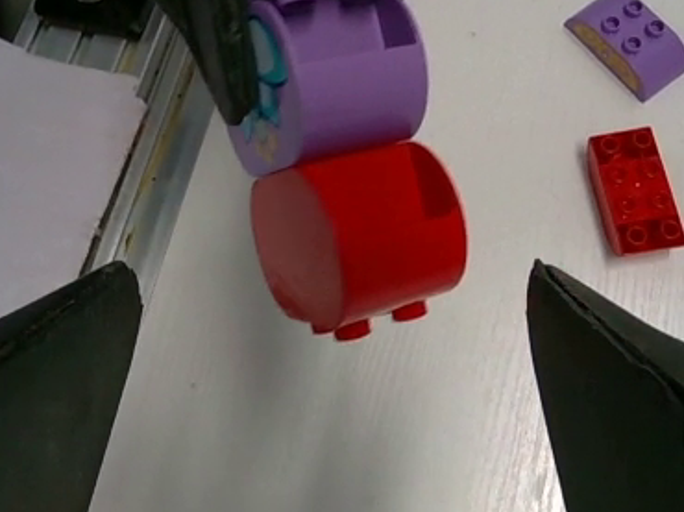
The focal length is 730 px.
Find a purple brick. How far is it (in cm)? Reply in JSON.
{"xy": [618, 28], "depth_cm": 38.1}
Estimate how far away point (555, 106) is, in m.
0.392
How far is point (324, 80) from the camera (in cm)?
15.5
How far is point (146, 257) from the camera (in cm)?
38.8
